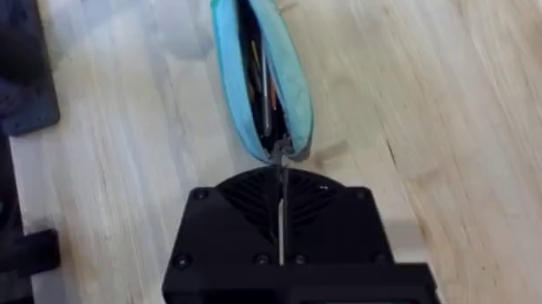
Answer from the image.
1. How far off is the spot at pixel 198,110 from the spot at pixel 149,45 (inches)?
4.4 inches
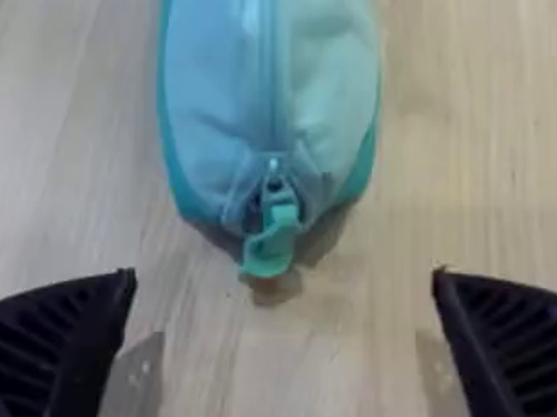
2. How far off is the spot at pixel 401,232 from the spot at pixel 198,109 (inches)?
3.8 inches
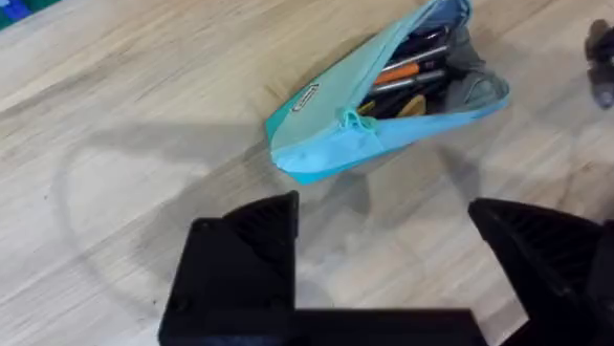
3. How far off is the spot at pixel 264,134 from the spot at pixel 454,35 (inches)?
8.4 inches
